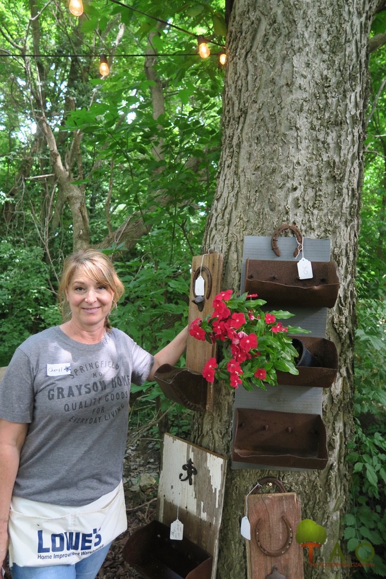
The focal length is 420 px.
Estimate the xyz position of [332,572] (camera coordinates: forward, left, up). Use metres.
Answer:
(1.76, -0.59, -1.18)

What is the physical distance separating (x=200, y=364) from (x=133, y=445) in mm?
2853

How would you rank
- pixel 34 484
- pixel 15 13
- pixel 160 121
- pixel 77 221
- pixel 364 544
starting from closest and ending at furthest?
pixel 34 484 < pixel 364 544 < pixel 160 121 < pixel 77 221 < pixel 15 13

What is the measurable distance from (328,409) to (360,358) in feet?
3.13

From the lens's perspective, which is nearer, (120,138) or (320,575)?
(320,575)

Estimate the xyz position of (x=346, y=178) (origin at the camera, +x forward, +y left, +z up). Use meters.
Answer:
(1.72, -0.63, 0.46)

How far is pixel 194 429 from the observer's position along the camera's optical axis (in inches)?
73.2

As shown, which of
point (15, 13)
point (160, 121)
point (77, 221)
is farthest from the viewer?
point (15, 13)

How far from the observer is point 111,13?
2629mm

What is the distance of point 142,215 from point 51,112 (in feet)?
25.0

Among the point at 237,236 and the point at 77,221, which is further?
the point at 77,221

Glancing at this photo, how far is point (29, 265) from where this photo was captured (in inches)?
315

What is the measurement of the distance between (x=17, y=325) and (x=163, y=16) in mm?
6748

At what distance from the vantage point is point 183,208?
295 cm

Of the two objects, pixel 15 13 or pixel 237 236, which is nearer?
pixel 237 236

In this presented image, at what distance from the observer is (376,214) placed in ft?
14.5

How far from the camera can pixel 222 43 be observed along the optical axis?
267 cm

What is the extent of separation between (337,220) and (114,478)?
4.48 ft

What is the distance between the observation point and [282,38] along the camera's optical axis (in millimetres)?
1688

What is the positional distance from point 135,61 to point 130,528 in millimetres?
7368

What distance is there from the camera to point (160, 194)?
2873mm

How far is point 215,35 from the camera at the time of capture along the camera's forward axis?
9.41 feet

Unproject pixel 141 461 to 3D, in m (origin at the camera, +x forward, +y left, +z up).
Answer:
(3.80, 0.46, -1.55)
